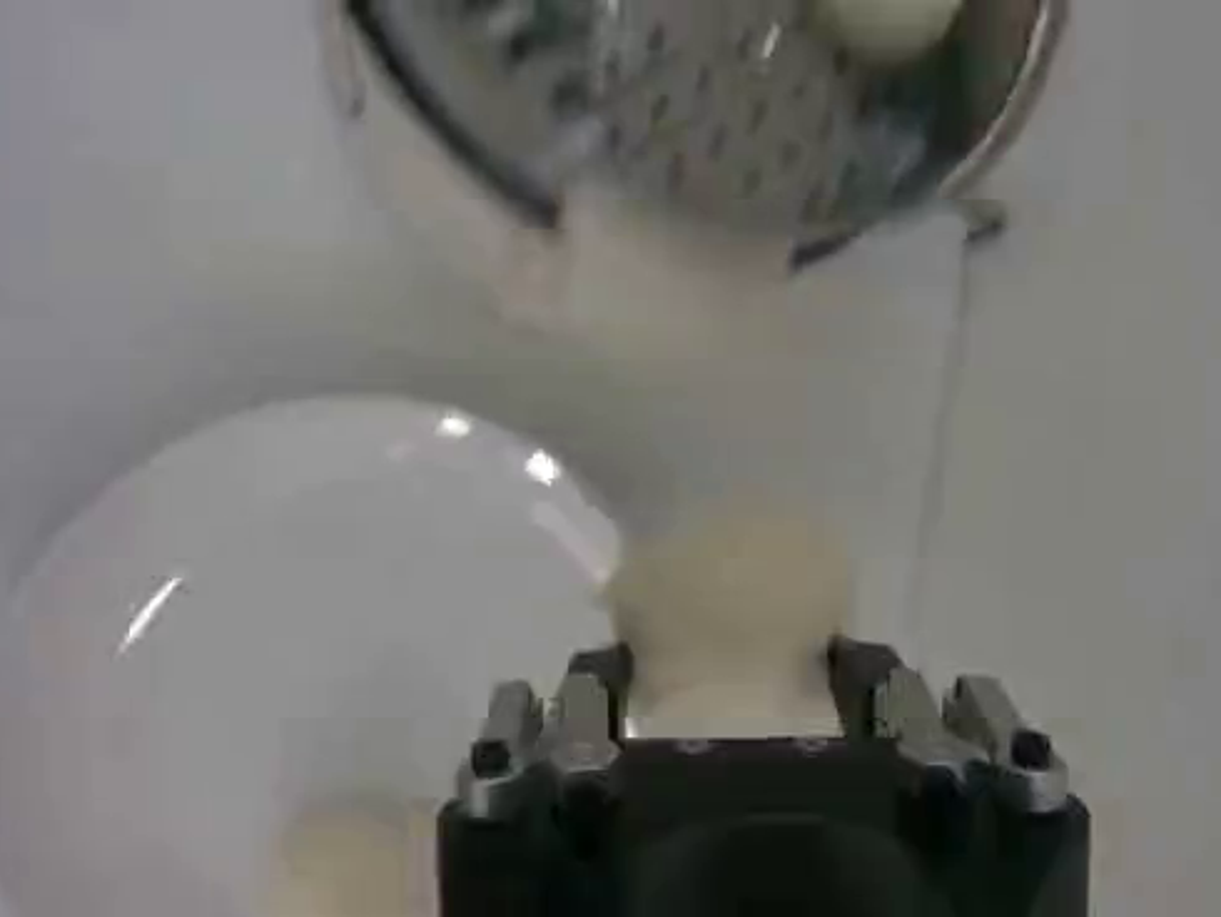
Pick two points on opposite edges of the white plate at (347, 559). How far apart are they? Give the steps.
True span ≈ 18.8 cm
Edges: (155, 459), (358, 791)
Apparent span = √((358 − 155)² + (791 − 459)²) = 389 px
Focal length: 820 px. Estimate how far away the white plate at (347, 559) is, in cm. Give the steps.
Depth = focal length × true span / apparent span = 820 × 18.8 / 389 = 39.6 cm
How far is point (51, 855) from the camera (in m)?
0.352
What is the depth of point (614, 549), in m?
0.442
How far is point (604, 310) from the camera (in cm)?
33.4
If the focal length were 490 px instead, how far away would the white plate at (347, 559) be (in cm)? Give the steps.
Depth = focal length × true span / apparent span = 490 × 18.8 / 389 = 23.7 cm
